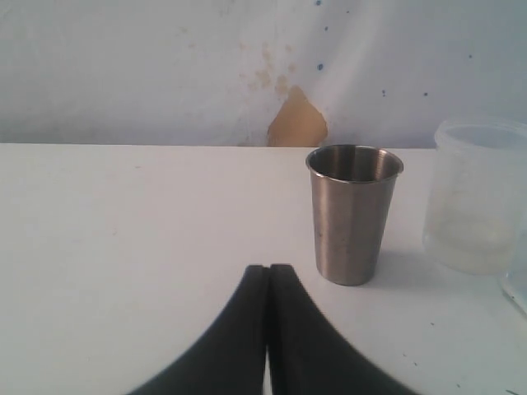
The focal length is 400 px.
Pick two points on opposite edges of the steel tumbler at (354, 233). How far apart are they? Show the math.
Physical size ≈ 13.9 cm
Opposite edges: (354, 145), (354, 285)
Size in the image = 285 − 145 = 140 px
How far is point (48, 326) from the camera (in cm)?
35.4
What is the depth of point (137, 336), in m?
0.344
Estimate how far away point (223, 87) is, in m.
0.708
